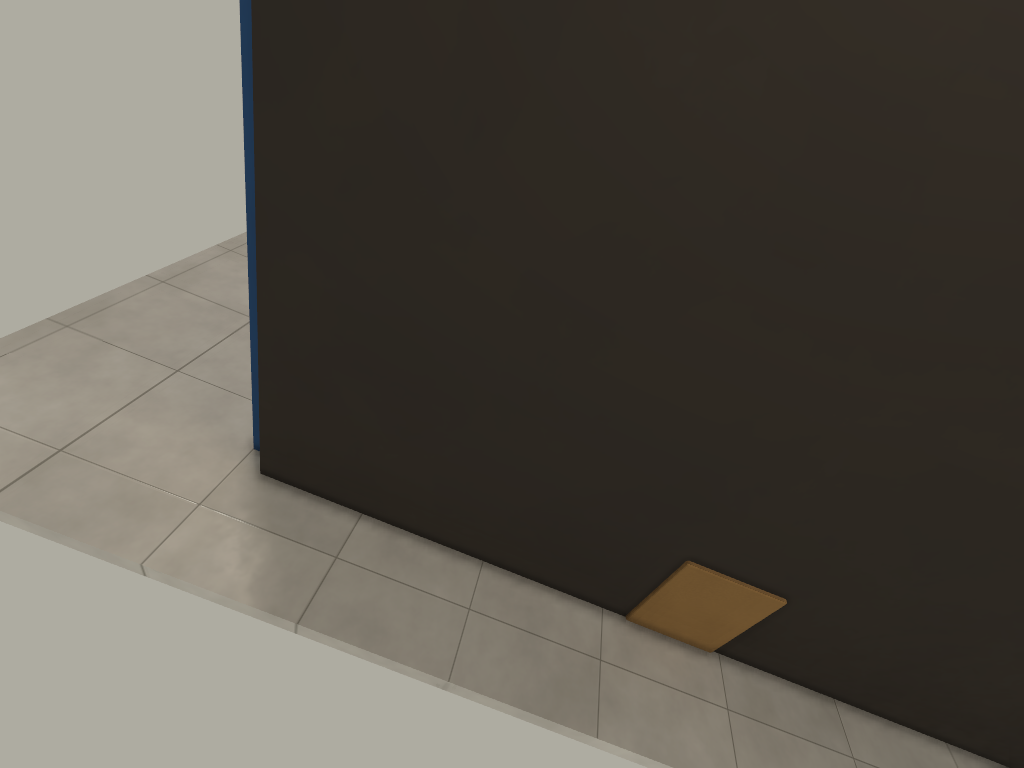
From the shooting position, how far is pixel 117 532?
3.136ft

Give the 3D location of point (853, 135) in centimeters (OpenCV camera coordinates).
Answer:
(40.2, -29.3, 53.1)

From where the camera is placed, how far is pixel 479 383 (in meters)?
0.852

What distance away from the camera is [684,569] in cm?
102.3

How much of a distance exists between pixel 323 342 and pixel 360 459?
311mm

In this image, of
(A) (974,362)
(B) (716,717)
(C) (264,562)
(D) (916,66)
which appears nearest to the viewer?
(D) (916,66)

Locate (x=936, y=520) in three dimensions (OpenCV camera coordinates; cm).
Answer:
(77.1, 24.8, 81.8)

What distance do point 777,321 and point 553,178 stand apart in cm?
39.2

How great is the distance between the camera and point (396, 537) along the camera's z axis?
1152 mm

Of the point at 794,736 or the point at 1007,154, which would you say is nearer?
the point at 1007,154

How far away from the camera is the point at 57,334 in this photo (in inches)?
50.19

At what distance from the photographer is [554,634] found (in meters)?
1.099

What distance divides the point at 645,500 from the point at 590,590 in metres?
0.372

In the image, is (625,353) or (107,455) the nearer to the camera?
(625,353)

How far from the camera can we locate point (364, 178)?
0.676m

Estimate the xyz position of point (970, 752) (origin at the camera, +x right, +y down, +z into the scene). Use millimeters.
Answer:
(1253, 1007, 1231)

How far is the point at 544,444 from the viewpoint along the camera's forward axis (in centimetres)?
90.6

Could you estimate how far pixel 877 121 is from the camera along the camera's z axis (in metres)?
0.519

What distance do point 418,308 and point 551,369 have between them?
25.7 cm

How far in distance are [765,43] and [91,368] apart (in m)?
1.639

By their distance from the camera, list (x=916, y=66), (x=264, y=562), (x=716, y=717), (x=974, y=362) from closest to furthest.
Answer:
(x=916, y=66) < (x=974, y=362) < (x=264, y=562) < (x=716, y=717)

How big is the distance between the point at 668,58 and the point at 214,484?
1245 millimetres

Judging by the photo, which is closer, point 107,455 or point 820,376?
point 820,376
